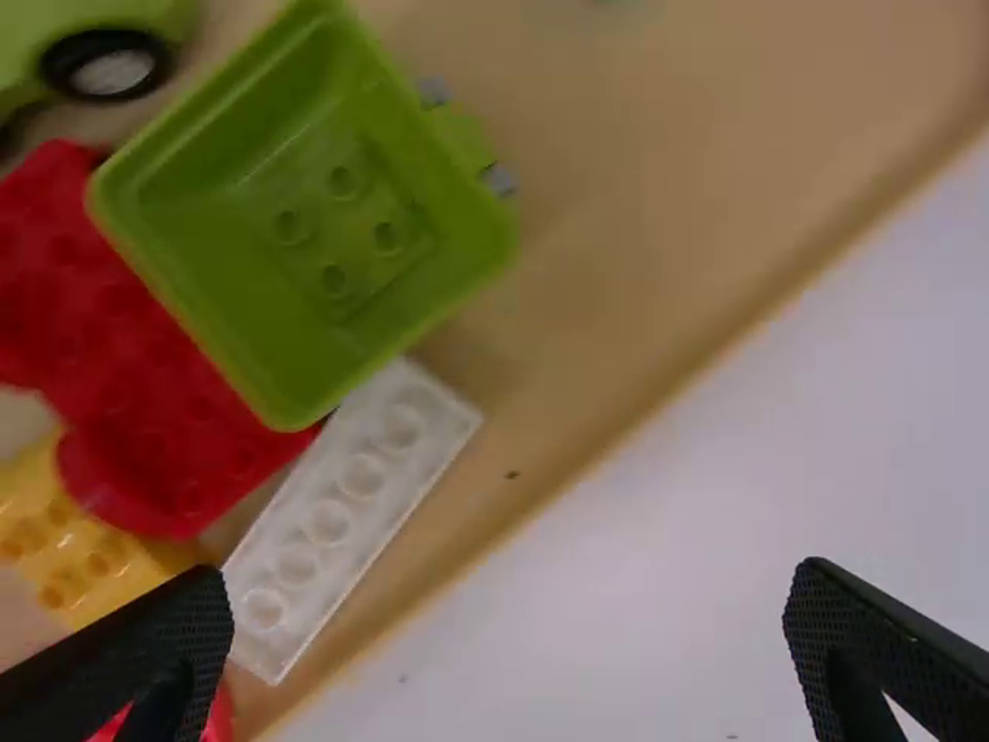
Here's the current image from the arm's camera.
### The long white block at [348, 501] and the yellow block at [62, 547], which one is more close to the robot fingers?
the long white block

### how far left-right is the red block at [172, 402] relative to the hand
My estimate is 8.2 centimetres to the left.

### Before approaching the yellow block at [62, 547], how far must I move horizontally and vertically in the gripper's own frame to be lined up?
Aligning the claw with the yellow block at [62, 547] in the gripper's frame takes 11.7 centimetres to the left and 3.6 centimetres down.

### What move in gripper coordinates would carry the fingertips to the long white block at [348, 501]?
You'd move 4.3 centimetres to the left, 2.9 centimetres down and 6.1 centimetres forward.

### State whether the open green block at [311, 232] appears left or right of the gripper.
From what I can see, left.

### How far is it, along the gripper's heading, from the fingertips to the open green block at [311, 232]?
7.2 centimetres ahead.

